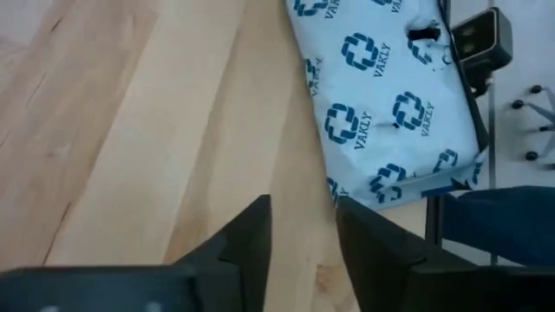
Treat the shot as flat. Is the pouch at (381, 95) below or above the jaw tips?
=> Above
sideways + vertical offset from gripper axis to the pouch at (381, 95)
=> Right by 55mm, up by 32mm
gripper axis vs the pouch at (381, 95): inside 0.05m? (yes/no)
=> No
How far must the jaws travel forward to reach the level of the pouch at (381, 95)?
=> Roughly 87mm
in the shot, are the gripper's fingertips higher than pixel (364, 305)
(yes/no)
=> Yes
